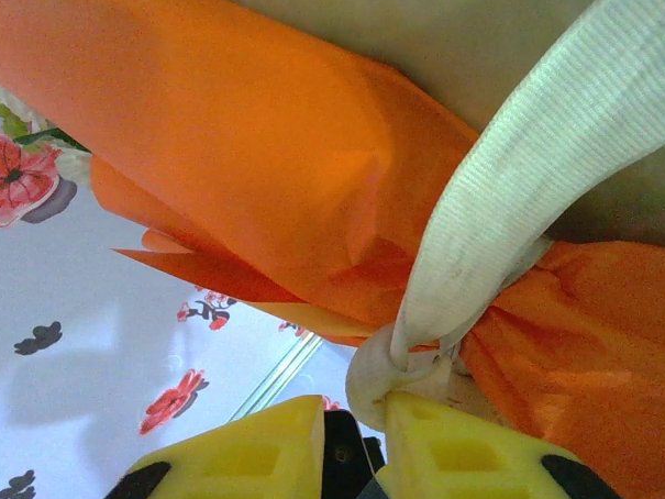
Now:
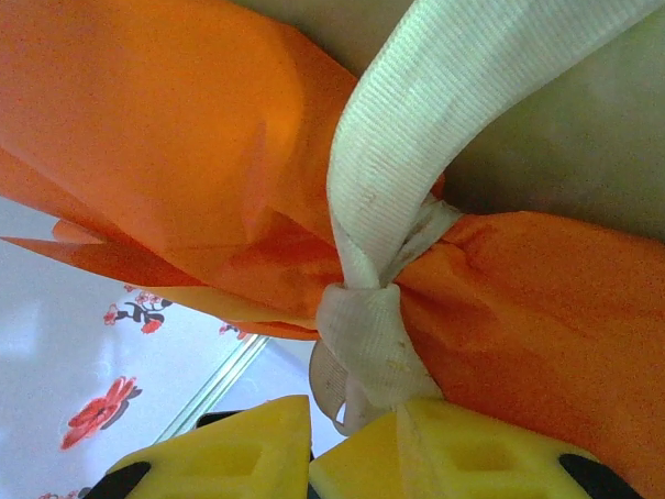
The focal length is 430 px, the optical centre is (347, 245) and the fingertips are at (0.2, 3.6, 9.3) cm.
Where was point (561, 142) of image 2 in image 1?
[659, 179]
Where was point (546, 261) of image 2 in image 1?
[640, 287]
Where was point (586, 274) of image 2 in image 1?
out of view
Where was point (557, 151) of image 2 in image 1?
[655, 186]
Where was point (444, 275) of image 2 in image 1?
[537, 298]
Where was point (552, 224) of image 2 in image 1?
[647, 253]
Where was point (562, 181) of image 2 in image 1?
[658, 213]
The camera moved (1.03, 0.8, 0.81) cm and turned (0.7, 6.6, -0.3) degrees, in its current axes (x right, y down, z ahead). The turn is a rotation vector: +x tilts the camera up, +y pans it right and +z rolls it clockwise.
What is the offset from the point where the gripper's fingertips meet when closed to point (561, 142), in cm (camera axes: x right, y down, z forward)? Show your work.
Match in image 1: (659, 179)
Lens distortion: small
With the camera's turn undone = (659, 179) rotated by (-0.7, -6.6, 0.3) degrees = (589, 190)
Parallax in y = 190 − 142 = 48 px
Pixels from centre = 190 − 245 = -55 px
Depth = (focal length × move down − pixels from centre × move ahead) ÷ parallax = (430 × 0.8 − (-55) × 0.81) ÷ 48 = (344 − (-44.55)) ÷ 48 = 388.55 ÷ 48 = 8.1 cm
Right of the camera = (x − centre x) × depth ÷ focal length = (561 − 347) × 8.1 ÷ 430 = 4.0 cm
Down from the camera = (y − centre y) × depth ÷ focal length = (142 − 245) × 8.1 ÷ 430 = -1.9 cm
Offset = (right, down, depth) − fingertips = (4.0, -1.9, 8.1) − (0.2, 3.6, 9.3) = (3.8, -5.5, -1.2) cm
Between the fingers? no
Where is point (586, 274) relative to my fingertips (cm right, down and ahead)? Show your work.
Match in image 1: out of view, so can't triangulate
Estimated depth ≈ 8.0 cm
Right of the camera = (x − centre x) × depth ÷ focal length = (586 − 347) × 8.0 ÷ 430 = 4.4 cm
Down from the camera = (y − centre y) × depth ÷ focal length = (274 − 245) × 8.0 ÷ 430 = 0.5 cm
Offset = (right, down, depth) − fingertips = (4.4, 0.5, 8.0) − (0.2, 3.6, 9.3) = (4.2, -3.1, -1.3) cm
Between the fingers? no
